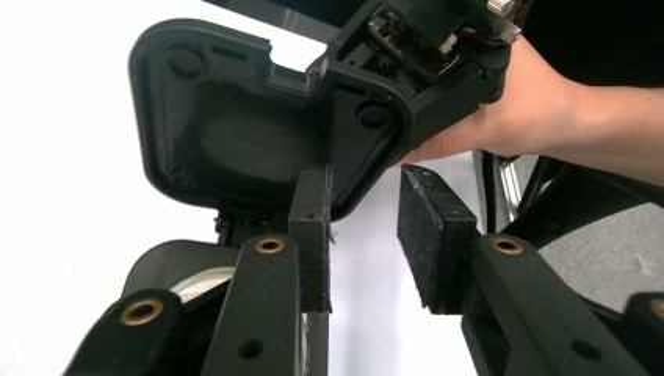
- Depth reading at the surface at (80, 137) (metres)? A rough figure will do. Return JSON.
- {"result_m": 0.21}
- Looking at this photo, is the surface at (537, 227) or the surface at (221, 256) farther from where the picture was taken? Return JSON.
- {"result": "surface at (537, 227)"}
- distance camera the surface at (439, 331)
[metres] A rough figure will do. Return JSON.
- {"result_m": 0.23}
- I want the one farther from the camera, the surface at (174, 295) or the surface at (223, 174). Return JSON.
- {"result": "surface at (223, 174)"}
